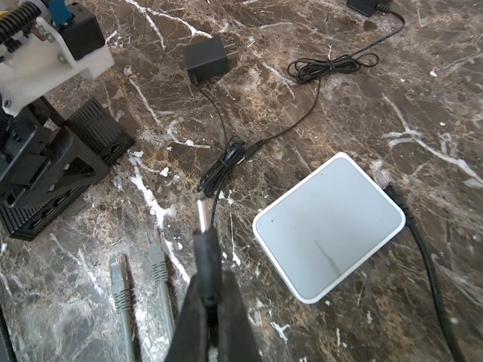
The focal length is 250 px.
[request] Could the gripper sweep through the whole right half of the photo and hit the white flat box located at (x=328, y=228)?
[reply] yes
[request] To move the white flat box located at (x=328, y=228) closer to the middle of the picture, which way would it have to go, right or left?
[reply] left
